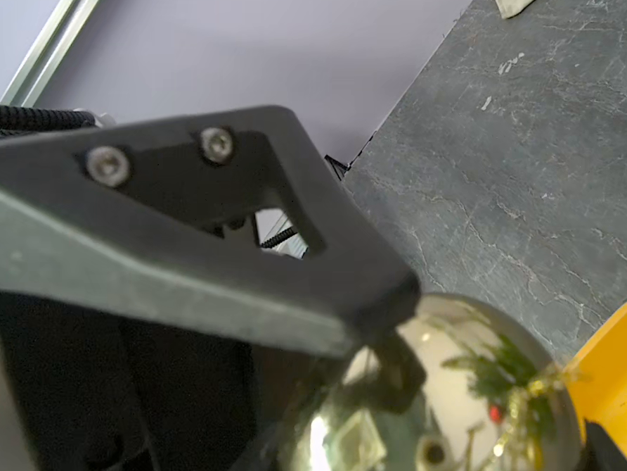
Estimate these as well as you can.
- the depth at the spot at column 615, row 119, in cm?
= 39.2
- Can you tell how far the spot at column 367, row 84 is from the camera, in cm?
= 71.2
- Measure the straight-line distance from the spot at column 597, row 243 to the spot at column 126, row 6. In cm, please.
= 58.6
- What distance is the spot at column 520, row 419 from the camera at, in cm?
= 7.3
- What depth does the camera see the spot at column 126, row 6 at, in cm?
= 61.2
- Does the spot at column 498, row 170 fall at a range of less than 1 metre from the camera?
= Yes
